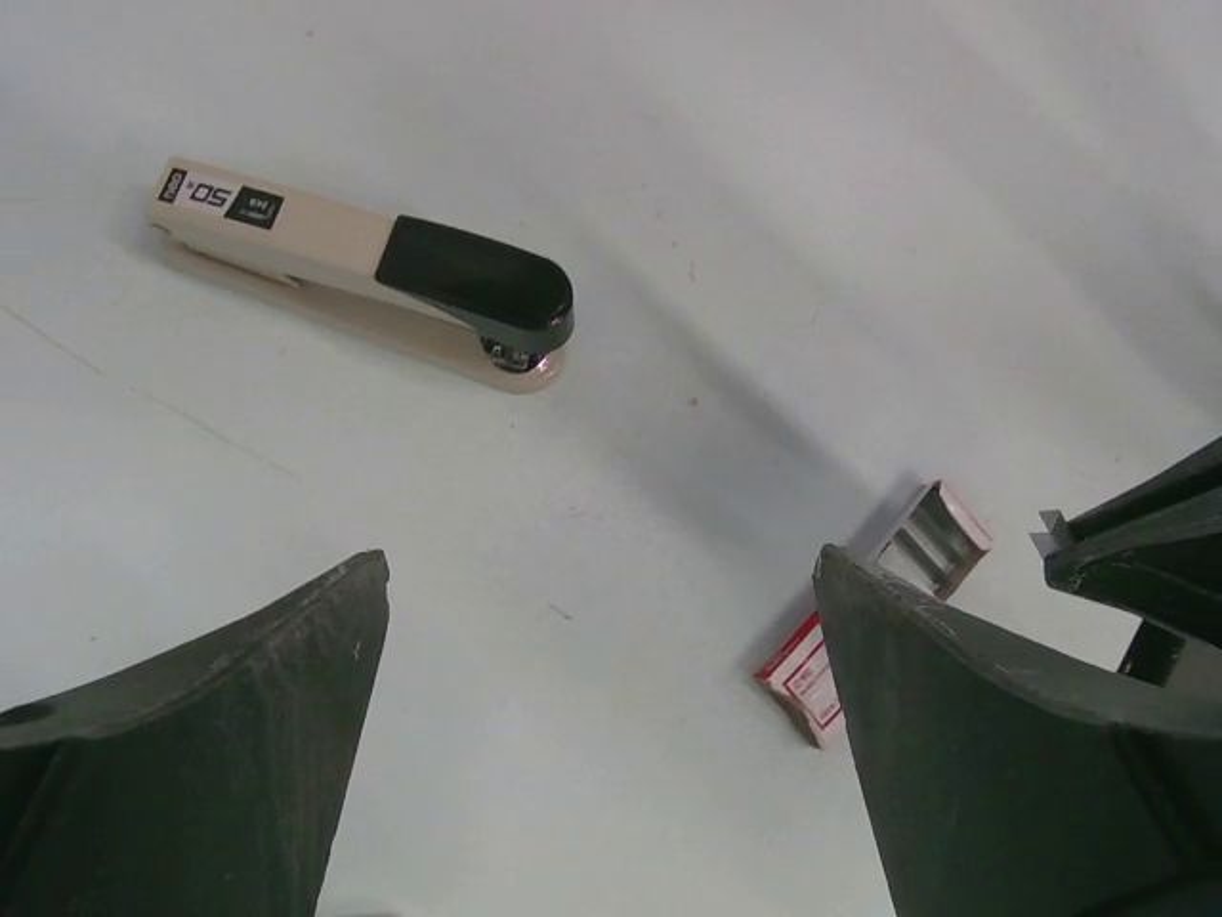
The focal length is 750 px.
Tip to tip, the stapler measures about 141 millimeters.
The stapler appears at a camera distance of 240 millimeters.
